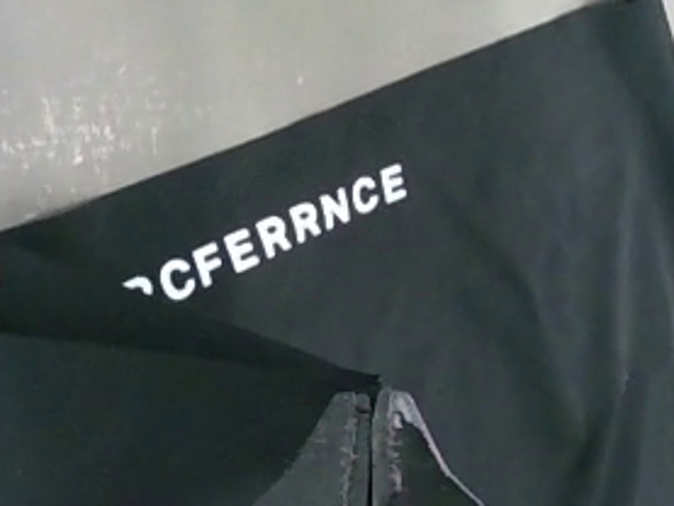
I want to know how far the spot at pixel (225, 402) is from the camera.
171 mm

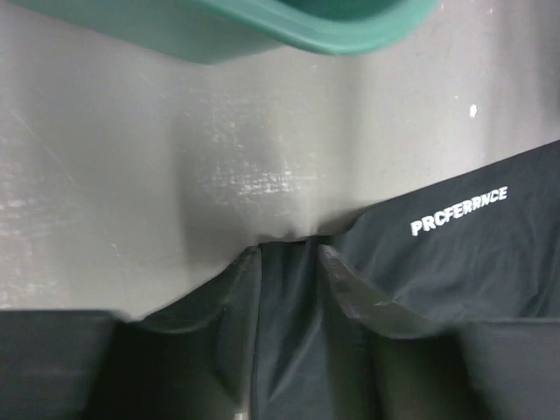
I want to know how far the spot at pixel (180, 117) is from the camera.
126 mm

